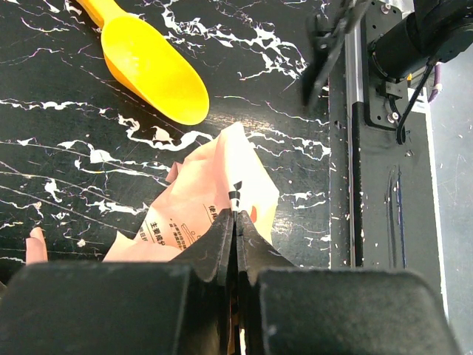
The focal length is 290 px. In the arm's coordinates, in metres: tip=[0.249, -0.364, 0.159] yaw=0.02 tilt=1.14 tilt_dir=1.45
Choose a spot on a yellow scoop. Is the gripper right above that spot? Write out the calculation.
Yellow scoop: at (142, 61)
Where the gripper would land: (191, 234)
Error right in the image ≈ -0.060 m
Error up in the image ≈ 0.165 m
Image right, in the arm's axes = (cos(yaw), sin(yaw)) = (cos(0.02), sin(0.02)) = (1.000, 0.020)
Image up, in the arm's axes = (-sin(yaw), cos(yaw)) = (-0.020, 1.000)
Move = error right × image right + error up × image up = -0.060 × (1.000, 0.020) + 0.165 × (-0.020, 1.000) = (-0.063, 0.164) m
Goal = tip + move = (0.249, -0.364) + (-0.063, 0.164) = (0.186, -0.200) m
Length of the move = √((-0.063)² + 0.164²) = 0.176 m
Lined up (within 0.02 m)? 0.176 ≥ 0.02, so no
